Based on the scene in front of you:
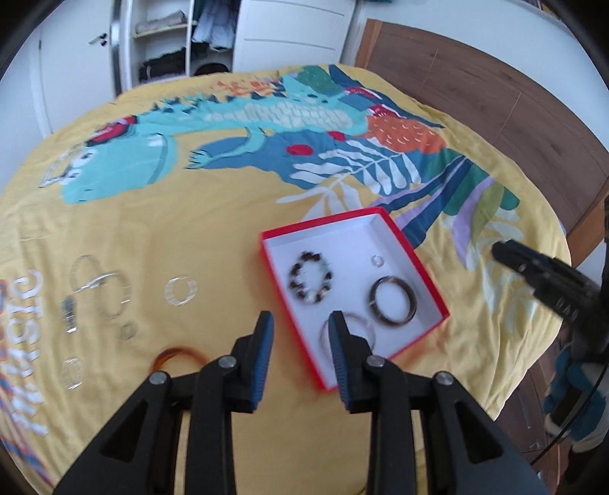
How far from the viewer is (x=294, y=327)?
24.6 centimetres

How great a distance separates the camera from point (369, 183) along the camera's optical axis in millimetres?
444

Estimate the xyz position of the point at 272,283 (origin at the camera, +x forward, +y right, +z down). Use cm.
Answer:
(29.6, -3.7, 3.4)

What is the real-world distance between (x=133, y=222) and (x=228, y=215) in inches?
6.40

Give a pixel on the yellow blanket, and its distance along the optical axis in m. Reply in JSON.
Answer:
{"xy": [190, 228], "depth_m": 0.319}

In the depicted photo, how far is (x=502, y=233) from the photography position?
35.8cm

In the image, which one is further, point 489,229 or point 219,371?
point 489,229

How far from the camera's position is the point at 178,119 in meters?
0.515

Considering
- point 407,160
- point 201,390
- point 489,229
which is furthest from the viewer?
point 407,160

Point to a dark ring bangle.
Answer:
(394, 300)

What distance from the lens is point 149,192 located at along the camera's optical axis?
1.127 feet

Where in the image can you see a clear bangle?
(363, 321)

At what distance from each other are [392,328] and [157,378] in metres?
0.290

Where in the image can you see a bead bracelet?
(311, 281)

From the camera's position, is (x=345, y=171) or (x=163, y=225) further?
(x=345, y=171)

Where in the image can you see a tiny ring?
(377, 261)

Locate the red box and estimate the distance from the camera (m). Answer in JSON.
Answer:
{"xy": [415, 262], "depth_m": 0.323}

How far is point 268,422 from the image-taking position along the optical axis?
20.0 centimetres

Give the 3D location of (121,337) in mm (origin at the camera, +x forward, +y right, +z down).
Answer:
(212, -222, 100)

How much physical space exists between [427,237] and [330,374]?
0.300 meters

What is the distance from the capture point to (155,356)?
21.3 centimetres

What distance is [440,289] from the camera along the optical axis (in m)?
0.324

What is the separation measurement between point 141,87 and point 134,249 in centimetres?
96.4
